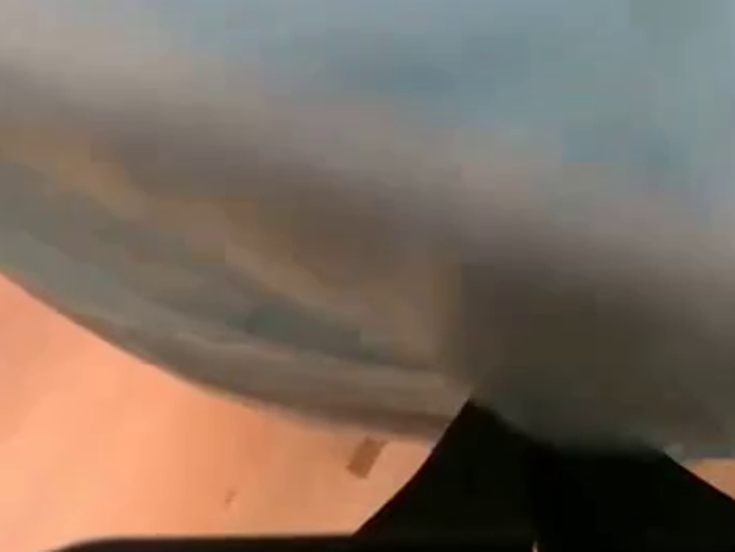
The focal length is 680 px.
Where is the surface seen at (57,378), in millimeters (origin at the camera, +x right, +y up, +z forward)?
(-127, -43, 304)

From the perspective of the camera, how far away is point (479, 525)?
0.189 feet

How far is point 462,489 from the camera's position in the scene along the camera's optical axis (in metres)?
0.065

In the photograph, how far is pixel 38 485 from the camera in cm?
29.0

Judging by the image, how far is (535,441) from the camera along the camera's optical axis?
0.078 meters

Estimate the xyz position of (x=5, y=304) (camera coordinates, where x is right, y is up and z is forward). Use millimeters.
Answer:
(-152, -12, 312)

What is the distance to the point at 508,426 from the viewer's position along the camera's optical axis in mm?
80

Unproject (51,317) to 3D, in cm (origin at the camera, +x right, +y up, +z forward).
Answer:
(-13.3, -1.8, 31.1)

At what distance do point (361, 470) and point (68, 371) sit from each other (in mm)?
130

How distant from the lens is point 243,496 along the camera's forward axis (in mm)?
294

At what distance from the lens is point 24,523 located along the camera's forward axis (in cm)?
28.5

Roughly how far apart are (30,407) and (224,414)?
76 millimetres

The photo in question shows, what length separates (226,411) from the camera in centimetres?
30.5

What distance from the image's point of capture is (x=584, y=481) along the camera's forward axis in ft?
0.219

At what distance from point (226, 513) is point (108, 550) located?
10.71 inches
